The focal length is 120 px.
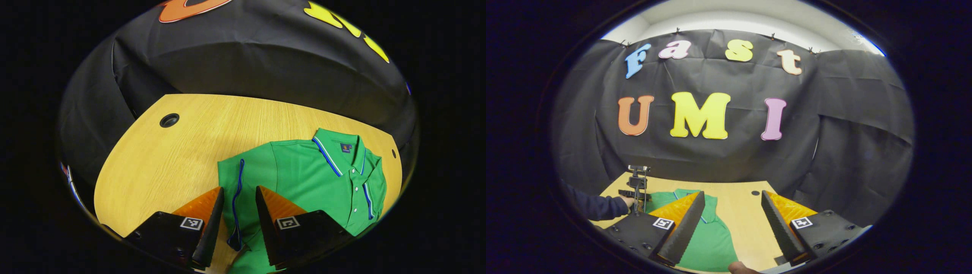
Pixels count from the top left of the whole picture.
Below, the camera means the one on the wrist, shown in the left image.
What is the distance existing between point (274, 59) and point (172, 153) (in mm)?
319

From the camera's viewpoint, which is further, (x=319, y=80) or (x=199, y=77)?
(x=199, y=77)

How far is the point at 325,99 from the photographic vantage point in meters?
0.270

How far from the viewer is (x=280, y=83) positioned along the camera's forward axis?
0.275 meters

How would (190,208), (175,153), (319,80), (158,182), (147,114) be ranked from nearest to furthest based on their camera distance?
(190,208)
(158,182)
(175,153)
(319,80)
(147,114)

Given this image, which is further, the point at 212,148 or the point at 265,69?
the point at 265,69

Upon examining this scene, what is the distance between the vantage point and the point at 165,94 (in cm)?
36.8

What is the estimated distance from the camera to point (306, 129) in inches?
9.73

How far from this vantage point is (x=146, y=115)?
28.3 cm

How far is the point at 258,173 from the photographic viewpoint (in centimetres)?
17.6

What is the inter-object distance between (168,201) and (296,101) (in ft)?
1.285

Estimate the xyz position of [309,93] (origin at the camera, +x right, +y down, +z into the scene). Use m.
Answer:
(0.187, -0.141, 0.273)

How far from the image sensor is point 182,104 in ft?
1.035

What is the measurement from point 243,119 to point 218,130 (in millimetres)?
64

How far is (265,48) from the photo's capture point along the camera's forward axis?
0.661ft

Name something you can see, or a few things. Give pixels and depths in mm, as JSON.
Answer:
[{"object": "wooden table", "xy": [171, 164], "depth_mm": 183}, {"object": "green polo shirt", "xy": [304, 172], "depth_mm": 175}]

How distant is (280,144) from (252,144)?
54 mm

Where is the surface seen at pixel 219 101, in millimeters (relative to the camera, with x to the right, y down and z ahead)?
(-61, -118, 320)
